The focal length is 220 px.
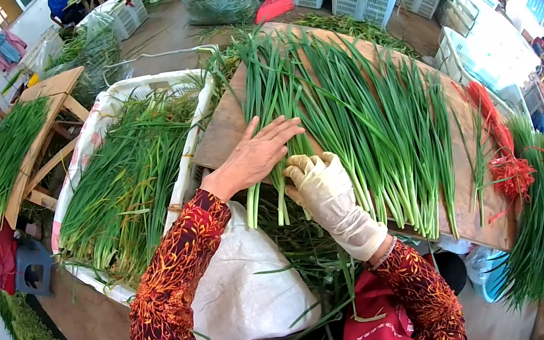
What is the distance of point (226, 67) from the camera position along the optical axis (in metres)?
0.57

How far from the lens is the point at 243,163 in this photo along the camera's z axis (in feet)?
1.03

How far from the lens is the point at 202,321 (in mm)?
298

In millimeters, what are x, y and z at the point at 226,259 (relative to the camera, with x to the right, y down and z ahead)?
(-74, 146, 339)

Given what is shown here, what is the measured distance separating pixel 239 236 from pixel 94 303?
1.01m

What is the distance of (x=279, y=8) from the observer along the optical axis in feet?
4.20

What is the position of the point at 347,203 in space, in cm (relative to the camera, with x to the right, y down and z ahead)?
(10.5, 4.4, 29.3)

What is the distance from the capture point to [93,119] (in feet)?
1.90

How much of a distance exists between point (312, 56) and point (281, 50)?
7.3 centimetres

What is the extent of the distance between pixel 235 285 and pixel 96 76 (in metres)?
1.40

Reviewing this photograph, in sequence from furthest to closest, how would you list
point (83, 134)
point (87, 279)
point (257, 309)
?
point (83, 134), point (87, 279), point (257, 309)

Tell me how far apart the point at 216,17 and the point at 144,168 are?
47.69 inches

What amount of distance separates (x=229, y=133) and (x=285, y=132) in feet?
0.35

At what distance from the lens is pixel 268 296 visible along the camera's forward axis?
31.8cm

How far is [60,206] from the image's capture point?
0.46 m

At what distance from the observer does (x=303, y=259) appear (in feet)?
1.66

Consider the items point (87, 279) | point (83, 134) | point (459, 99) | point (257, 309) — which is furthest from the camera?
point (83, 134)

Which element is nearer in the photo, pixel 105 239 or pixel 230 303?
pixel 230 303

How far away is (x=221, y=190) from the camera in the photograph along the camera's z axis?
0.29 m

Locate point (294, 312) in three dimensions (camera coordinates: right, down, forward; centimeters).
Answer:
(4.0, 23.5, 31.3)

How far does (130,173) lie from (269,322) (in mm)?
568

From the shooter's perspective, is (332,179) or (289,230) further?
(289,230)

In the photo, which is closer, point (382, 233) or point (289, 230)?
point (382, 233)
